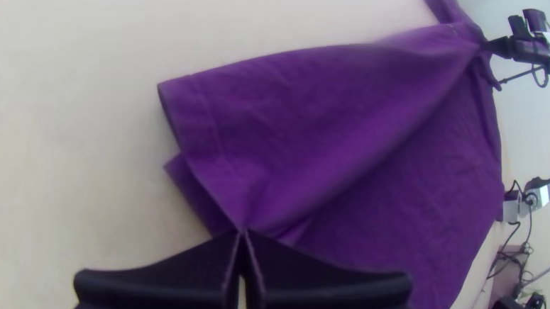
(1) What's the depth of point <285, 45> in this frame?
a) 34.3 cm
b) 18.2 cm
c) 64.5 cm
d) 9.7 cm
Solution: b
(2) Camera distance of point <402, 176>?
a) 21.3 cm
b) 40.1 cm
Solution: a
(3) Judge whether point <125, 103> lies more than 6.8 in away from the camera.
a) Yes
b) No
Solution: b
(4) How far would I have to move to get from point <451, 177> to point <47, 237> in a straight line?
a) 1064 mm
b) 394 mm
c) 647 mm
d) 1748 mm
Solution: b
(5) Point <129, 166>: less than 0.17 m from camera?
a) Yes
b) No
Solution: a
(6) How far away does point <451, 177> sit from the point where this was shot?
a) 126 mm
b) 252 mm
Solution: b
